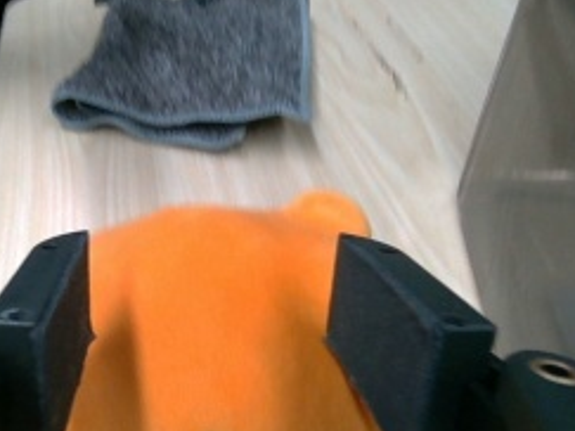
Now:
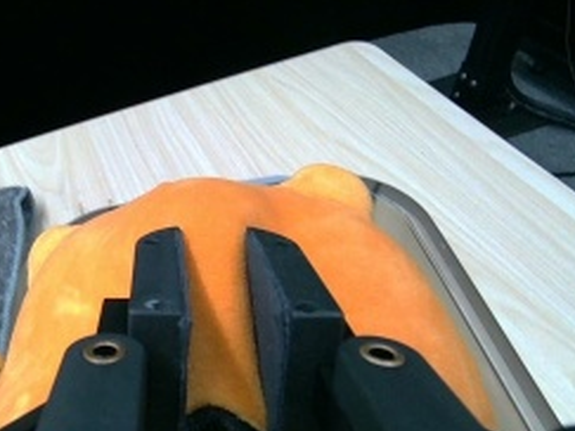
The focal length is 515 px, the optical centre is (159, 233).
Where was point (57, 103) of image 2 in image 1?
hidden
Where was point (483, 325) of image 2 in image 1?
out of view
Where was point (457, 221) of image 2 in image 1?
out of view
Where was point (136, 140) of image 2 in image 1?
out of view
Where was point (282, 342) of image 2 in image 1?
on the gripper
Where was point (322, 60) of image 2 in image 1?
out of view
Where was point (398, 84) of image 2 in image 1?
out of view
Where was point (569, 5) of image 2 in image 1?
out of view
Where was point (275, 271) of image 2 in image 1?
on the gripper
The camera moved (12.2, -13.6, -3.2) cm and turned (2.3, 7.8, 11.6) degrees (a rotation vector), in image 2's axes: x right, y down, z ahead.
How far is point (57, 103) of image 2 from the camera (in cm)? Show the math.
Same point in image 1: hidden, so can't triangulate
Estimated depth ≈ 111.4 cm
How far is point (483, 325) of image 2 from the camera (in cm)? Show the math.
Same point in image 1: out of view, so can't triangulate
Estimated depth ≈ 17.2 cm
